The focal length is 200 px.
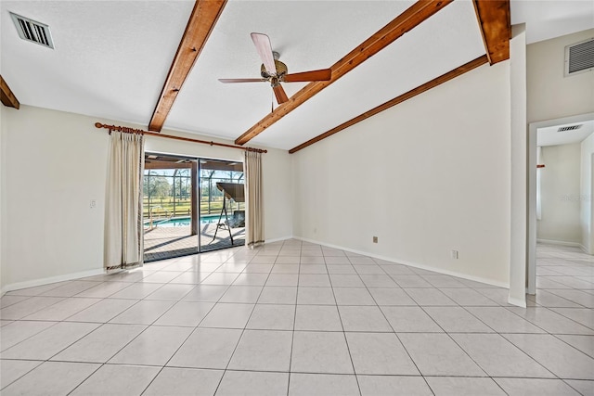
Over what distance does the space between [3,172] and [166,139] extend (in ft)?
6.44

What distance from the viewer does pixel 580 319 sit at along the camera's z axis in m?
1.84

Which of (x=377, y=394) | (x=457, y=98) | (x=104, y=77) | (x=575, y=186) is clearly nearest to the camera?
(x=377, y=394)

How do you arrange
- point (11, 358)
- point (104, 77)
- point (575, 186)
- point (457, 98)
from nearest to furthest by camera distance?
point (11, 358) < point (104, 77) < point (457, 98) < point (575, 186)

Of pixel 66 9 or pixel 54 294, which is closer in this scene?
pixel 66 9

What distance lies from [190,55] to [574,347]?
415cm

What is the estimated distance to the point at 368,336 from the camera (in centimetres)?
171

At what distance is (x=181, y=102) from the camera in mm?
2936

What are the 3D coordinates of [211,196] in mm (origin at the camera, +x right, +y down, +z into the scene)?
(-1994, -43, 4559)

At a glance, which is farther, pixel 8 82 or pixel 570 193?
pixel 570 193

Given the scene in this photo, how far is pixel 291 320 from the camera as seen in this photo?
6.34 ft

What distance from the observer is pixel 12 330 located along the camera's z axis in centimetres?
182

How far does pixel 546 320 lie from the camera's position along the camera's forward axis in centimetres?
185

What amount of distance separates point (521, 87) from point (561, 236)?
4.21 meters

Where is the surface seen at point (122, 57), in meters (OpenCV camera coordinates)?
(-1.80, -1.46, 2.03)

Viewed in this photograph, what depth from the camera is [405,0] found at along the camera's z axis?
5.58ft

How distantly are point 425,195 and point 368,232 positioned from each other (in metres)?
1.25

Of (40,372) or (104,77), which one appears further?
(104,77)

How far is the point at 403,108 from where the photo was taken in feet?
11.1

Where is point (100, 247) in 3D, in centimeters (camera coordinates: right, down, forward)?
(-319, 80, 319)

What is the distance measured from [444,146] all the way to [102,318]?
4731 millimetres

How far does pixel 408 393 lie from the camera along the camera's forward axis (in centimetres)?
121

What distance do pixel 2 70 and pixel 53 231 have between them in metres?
2.04
